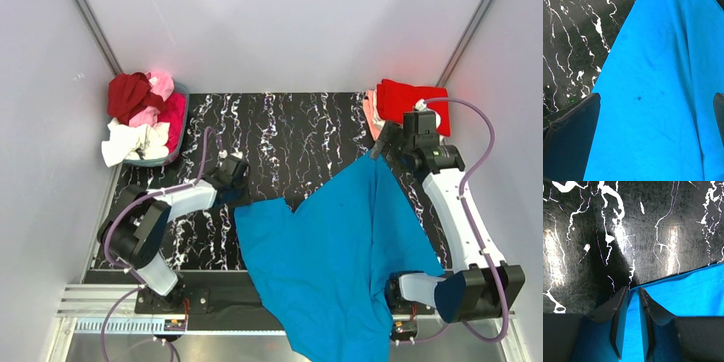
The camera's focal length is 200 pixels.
Operator: Which way, and how far, should the hand shift sideways to be centered on the blue t-shirt at <661, 50>? Tell me briefly.
Robot: From here, 0.7cm right.
Operator: How far in front of the end effector tip, along its axis, is the blue t-shirt at <661, 50>? Tell me briefly.
Robot: 17.4cm ahead.
